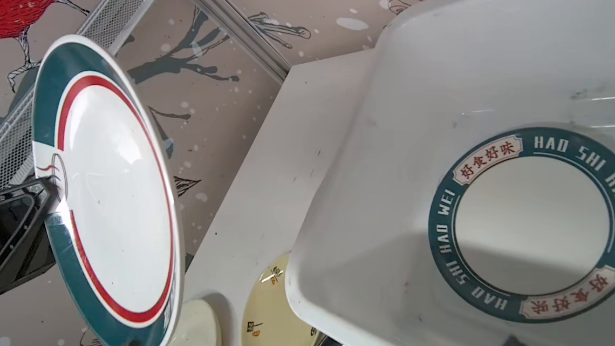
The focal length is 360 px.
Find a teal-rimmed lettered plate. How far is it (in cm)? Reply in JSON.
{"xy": [114, 228], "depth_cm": 23.0}
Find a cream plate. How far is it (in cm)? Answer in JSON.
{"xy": [279, 340], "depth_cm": 48.1}
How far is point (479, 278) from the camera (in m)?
0.342
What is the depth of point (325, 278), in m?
0.327
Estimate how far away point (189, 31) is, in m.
0.774
